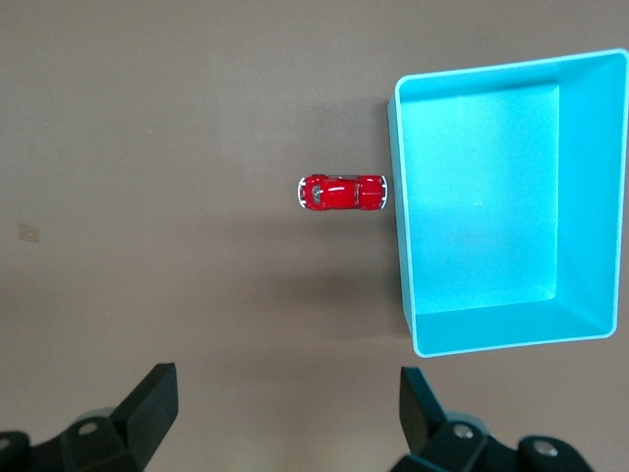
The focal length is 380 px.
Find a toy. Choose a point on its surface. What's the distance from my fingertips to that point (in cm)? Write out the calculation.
Where the fingertips would meet: at (291, 376), depth ≈ 16.4 cm
Toy: at (321, 192), depth ≈ 48.2 cm
Forward = object depth − fingertip depth = 48.2 − 16.4 = 31.8 cm
Right of the fingertips ≈ 1.7 cm
Down from the fingertips ≈ -11.7 cm
Straight-line distance = √(forward² + right² + down²) = √(31.8² + 1.7² + (-11.7)²) = 33.9 cm
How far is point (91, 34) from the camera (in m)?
0.479
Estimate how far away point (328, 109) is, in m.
0.496
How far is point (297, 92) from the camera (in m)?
0.492
